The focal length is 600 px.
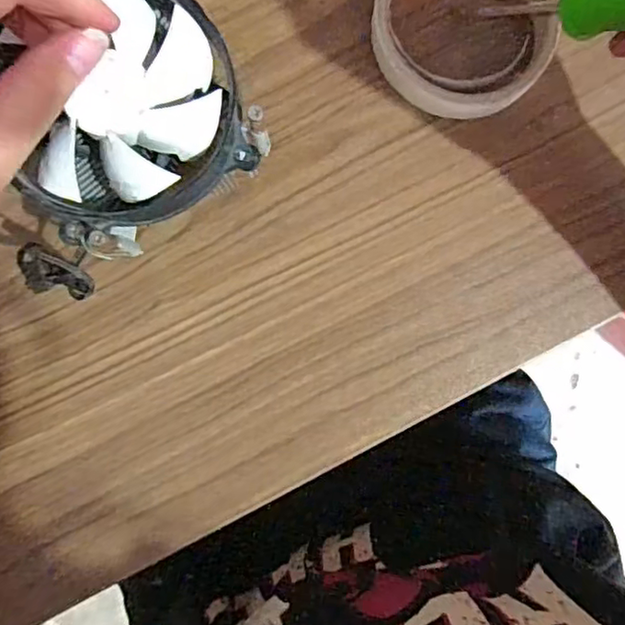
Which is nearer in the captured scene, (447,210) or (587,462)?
(447,210)

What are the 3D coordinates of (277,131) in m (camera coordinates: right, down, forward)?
(-0.017, -0.088, 0.290)

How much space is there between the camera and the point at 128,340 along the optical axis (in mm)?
291

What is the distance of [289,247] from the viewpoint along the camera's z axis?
0.960 ft

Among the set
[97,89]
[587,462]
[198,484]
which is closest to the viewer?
[97,89]

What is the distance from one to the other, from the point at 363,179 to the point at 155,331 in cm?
12.3

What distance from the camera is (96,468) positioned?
0.291 metres

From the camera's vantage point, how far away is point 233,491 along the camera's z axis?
29.0 cm

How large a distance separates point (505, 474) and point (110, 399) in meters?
0.291

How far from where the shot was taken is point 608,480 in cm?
99.5

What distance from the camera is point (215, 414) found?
11.46 inches

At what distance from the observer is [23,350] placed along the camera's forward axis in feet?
0.955

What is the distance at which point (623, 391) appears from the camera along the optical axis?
985mm

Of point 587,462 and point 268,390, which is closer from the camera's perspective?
point 268,390

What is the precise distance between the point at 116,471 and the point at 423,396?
14.7 cm

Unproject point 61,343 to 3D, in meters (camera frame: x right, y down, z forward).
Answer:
(-0.116, 0.014, 0.290)

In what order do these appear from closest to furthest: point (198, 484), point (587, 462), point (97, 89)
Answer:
point (97, 89), point (198, 484), point (587, 462)

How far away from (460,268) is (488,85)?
8.9 cm

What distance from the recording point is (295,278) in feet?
0.961

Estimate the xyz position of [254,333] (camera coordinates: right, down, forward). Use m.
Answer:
(-0.028, 0.009, 0.293)

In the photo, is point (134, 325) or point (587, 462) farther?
point (587, 462)

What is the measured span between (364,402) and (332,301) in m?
0.051

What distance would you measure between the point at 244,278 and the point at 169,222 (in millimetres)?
44
